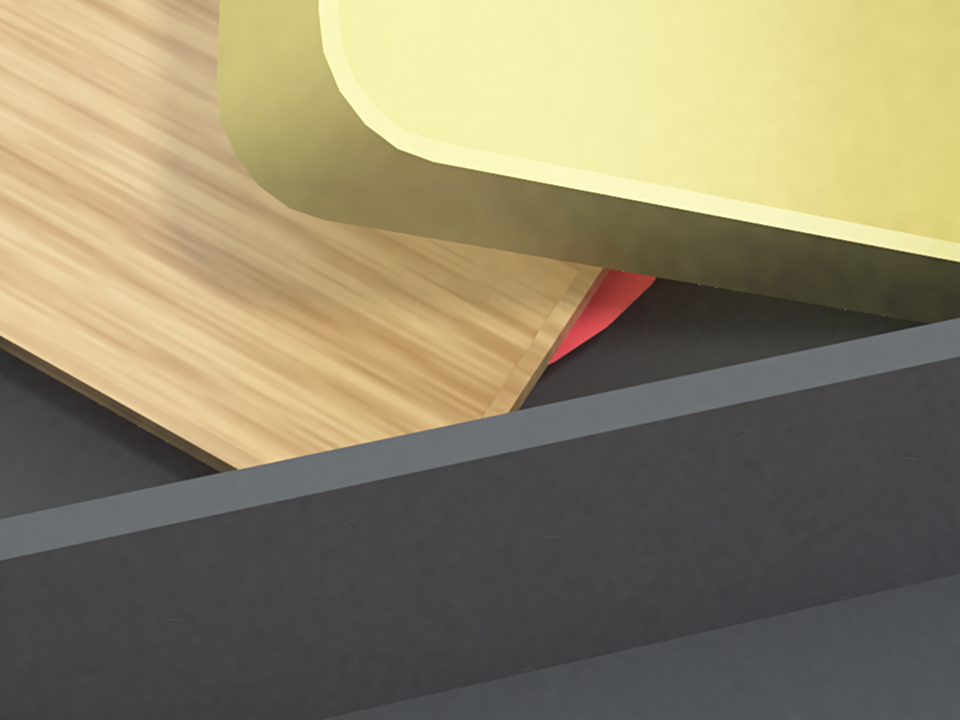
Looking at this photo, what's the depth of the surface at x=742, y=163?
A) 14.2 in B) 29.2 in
B) 29.2 in
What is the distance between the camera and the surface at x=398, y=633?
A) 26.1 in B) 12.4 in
A) 26.1 in
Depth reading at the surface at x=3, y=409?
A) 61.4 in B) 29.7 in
B) 29.7 in
